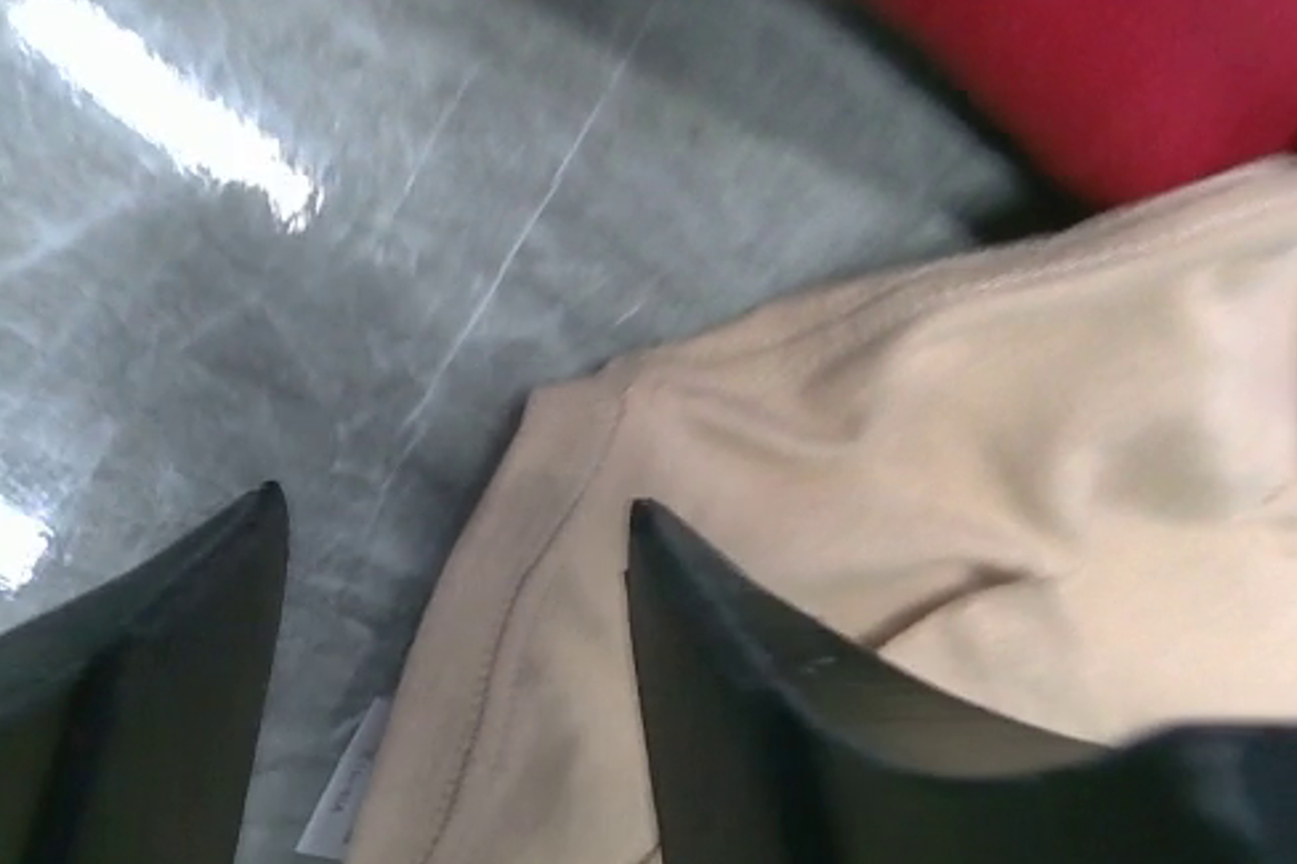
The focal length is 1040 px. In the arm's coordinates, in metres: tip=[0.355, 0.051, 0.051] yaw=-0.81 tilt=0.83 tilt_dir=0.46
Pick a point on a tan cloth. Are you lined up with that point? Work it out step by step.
Tan cloth: pixel (1035, 466)
Spot straight below the gripper: (395, 471)
Error right in the picture ≈ 0.125 m
Error up in the picture ≈ 0.000 m
Picture right, in the arm's axes = (cos(yaw), sin(yaw)) = (cos(-0.81), sin(-0.81)) = (0.689, -0.724)
Picture up, in the arm's axes = (-sin(yaw), cos(yaw)) = (0.724, 0.689)
Move = error right × picture right + error up × picture up = 0.125 × (0.689, -0.724) + 0.000 × (0.724, 0.689) = (0.086, -0.090) m
New position = tip + move = (0.355, 0.051) + (0.086, -0.090) = (0.441, -0.039) m
Length of the move = √(0.086² + (-0.090)²) = 0.124 m
Lined up (within 0.02 m)? 0.124 ≥ 0.02, so no
